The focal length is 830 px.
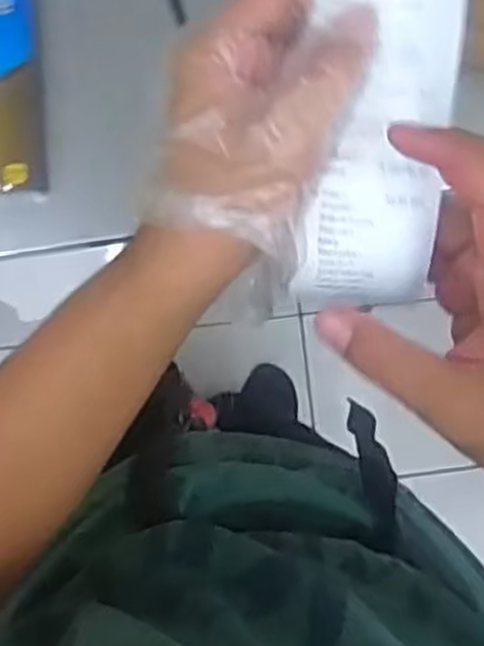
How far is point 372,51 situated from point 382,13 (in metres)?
0.015

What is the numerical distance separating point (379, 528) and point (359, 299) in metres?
0.167

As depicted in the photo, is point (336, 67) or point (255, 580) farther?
point (255, 580)

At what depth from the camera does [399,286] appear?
0.340 m

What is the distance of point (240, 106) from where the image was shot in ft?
0.993

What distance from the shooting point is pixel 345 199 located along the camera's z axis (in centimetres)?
32.3

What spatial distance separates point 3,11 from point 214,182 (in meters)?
0.335

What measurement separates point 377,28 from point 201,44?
6.7 centimetres

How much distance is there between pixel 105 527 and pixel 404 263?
215mm

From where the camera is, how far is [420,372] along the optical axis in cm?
30.7

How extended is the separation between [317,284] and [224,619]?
5.41 inches

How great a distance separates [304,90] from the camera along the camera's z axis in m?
0.284

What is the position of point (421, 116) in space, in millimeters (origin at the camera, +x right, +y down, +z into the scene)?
(69, -79, 311)

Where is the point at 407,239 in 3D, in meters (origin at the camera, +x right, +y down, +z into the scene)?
(0.066, -0.034, 0.328)

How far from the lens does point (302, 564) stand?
0.385 metres

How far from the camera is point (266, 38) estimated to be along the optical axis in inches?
11.74

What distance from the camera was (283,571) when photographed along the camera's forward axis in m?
0.373

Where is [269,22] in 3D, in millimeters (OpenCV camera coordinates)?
(10, -111, 296)

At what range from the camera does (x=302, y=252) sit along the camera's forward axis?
12.96 inches
